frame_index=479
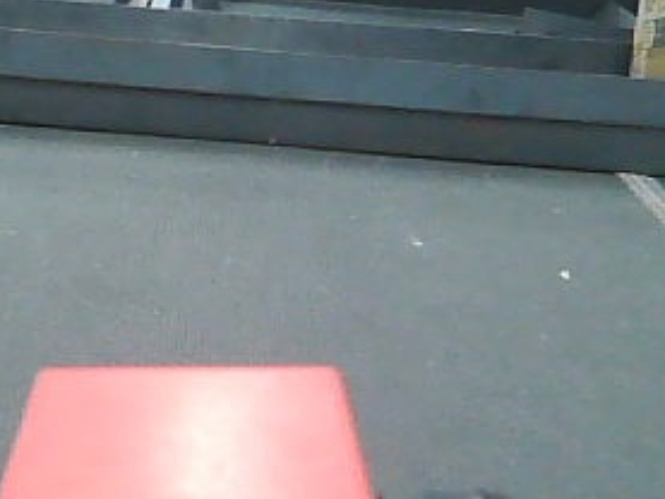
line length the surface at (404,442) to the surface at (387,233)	259 mm
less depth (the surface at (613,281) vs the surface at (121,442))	the surface at (121,442)
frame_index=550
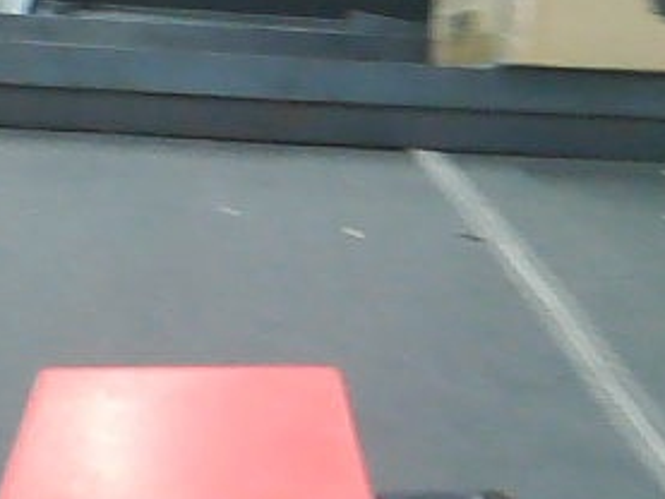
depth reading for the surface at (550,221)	941 mm
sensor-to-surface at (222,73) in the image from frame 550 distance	1032 mm
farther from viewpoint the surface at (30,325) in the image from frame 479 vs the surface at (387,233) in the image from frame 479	the surface at (387,233) in the image from frame 479
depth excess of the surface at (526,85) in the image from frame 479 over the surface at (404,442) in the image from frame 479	371 mm
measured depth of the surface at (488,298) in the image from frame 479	740 mm
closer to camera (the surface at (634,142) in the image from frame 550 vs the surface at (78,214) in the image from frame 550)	the surface at (78,214) in the image from frame 550
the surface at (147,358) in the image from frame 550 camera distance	665 mm
